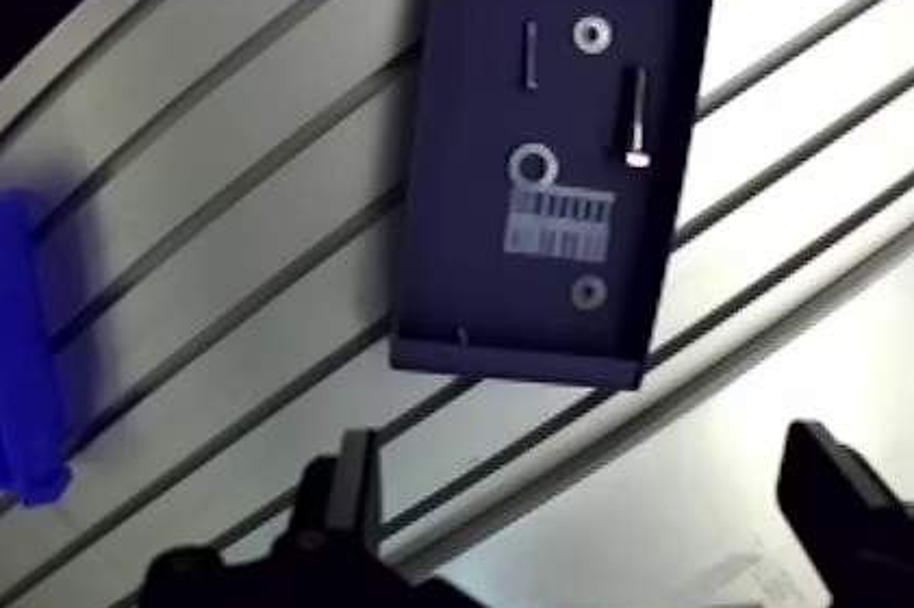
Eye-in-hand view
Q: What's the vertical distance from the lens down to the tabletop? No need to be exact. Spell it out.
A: Thirty-nine centimetres.
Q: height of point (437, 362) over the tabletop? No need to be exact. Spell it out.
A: Three centimetres.
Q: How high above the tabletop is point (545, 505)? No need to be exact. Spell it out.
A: Zero centimetres.
